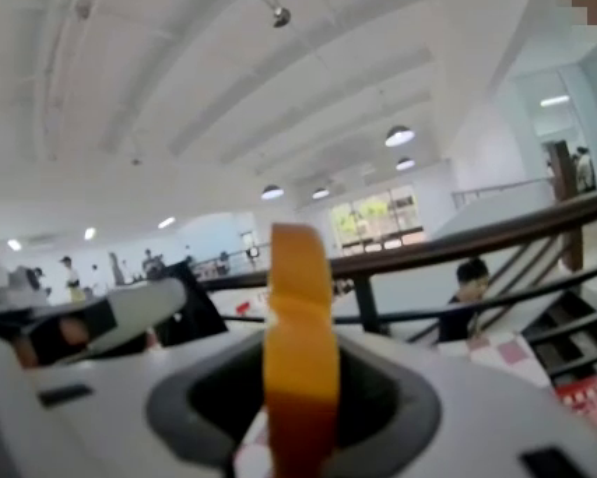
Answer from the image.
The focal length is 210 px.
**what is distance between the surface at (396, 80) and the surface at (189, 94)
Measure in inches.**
143.8 in

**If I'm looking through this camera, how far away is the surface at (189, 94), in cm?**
265.7 cm

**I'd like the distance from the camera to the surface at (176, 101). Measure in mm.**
2698 mm

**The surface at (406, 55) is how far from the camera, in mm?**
2656 mm

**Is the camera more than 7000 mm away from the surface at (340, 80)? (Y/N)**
N

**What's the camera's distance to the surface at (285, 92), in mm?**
3294 mm

